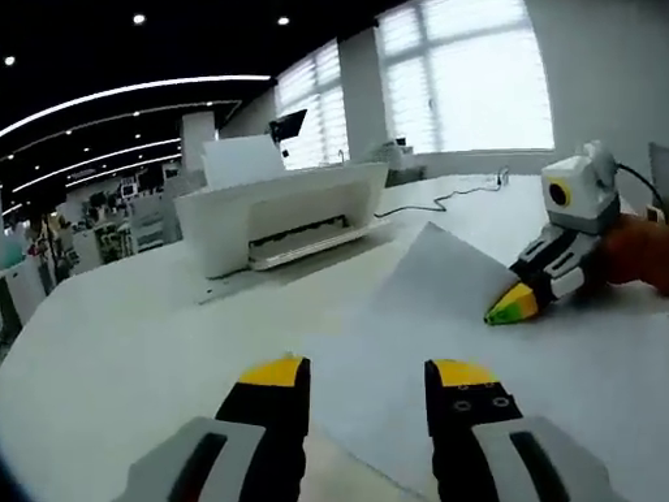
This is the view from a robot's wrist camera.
Q: From where this photo was taken, how far away is point (x=342, y=286)?
1. 72 cm
2. 35 cm
3. 145 cm
4. 293 cm
A: 2
Q: From where this photo was taken, how far away is point (x=484, y=250)?
1. 39 cm
2. 22 cm
3. 13 cm
A: 1
Q: From where this photo was taken, how far away is point (x=448, y=35)?
1. 187 cm
2. 124 cm
3. 55 cm
4. 83 cm
A: 1
Q: From where this photo was taken, how far away is point (x=493, y=155)?
1. 1724 cm
2. 412 cm
3. 201 cm
4. 842 cm
A: 3
